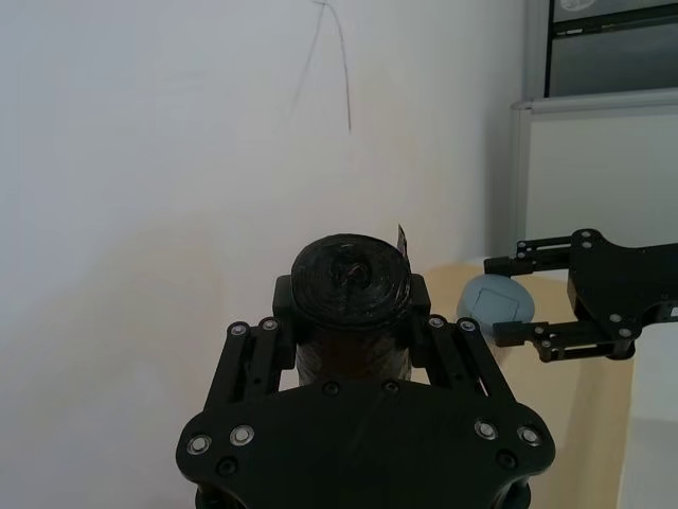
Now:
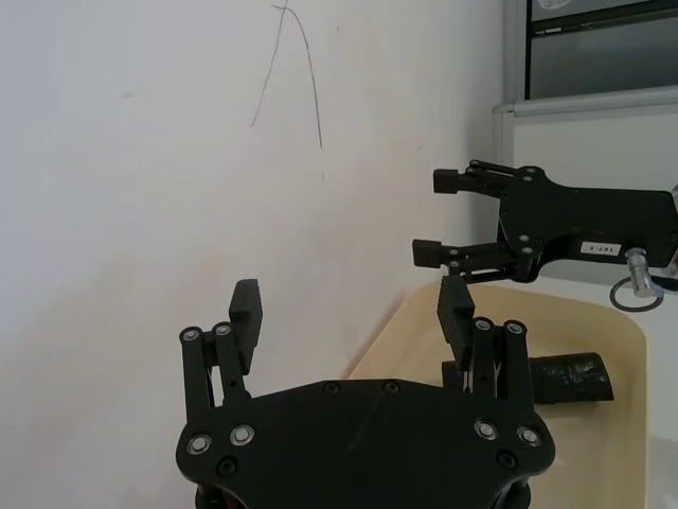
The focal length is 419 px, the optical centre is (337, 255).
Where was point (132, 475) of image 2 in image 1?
[180, 409]
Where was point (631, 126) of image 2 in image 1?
[647, 125]
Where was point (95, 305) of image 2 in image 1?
[158, 256]
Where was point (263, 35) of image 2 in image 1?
[305, 28]
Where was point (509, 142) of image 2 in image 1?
[526, 138]
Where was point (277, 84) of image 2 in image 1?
[314, 72]
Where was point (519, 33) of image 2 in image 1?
[541, 33]
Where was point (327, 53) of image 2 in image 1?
[359, 46]
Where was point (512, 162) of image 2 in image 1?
[528, 158]
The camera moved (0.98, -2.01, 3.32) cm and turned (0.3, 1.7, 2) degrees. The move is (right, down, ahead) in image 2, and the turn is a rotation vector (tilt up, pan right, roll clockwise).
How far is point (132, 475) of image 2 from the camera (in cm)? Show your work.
Same point in image 1: (180, 409)
Lens distortion: small
With the camera's turn undone = (180, 409) rotated by (-0.3, -1.7, -2) degrees = (171, 419)
Disparity in y = 419 - 475 = -56 px
Pixels from centre = 419 - 255 = 164 px
Depth = (focal length * move down - pixels from centre * move ahead) / disparity = (419 * (-2.01) - 164 * 3.32) / (-56) = (-842.19 - 544.48) / (-56) = -1386.67 / (-56) = 24.8 cm
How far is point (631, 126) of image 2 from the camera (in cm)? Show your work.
Same point in image 1: (647, 125)
Lens distortion: small
With the camera's turn undone = (647, 125) rotated by (-0.3, -1.7, -2) degrees = (623, 120)
Disparity in x = 623 - 631 = -8 px, too small to triangulate
Depth ≈ 60.7 cm
